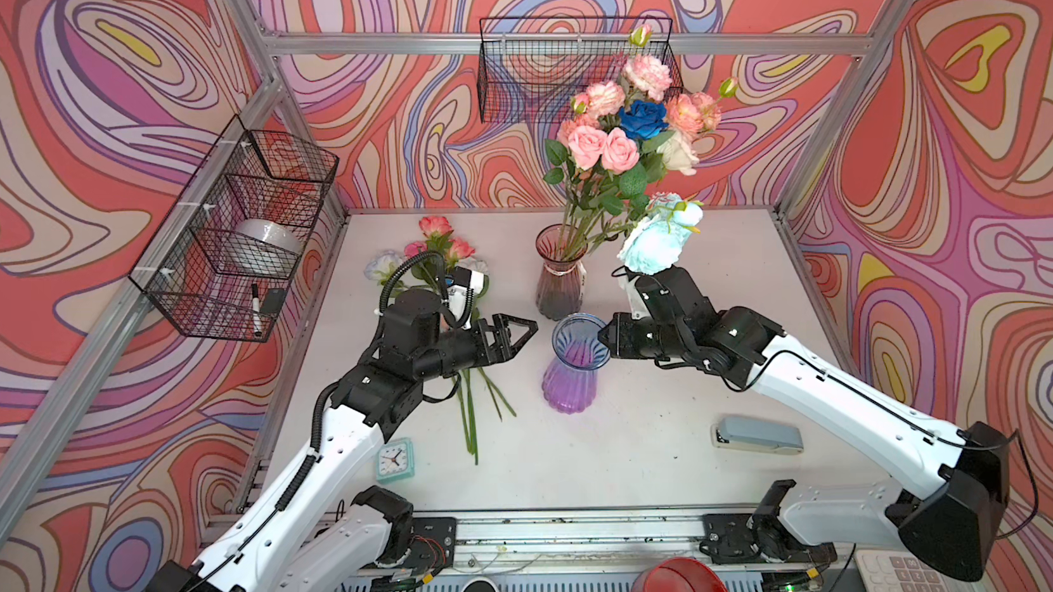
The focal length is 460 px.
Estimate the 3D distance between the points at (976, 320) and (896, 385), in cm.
22.1
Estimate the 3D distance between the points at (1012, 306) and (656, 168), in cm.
53.7
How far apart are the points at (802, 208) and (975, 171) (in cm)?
49.8
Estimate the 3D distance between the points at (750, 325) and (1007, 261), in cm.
45.8
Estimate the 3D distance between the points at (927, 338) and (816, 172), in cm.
50.0
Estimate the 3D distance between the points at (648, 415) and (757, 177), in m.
0.713
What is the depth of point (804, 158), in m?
1.167
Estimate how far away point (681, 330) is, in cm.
56.4
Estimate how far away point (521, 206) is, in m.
1.274
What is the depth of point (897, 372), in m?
0.886
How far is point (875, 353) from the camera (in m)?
0.953
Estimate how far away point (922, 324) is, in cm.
82.1
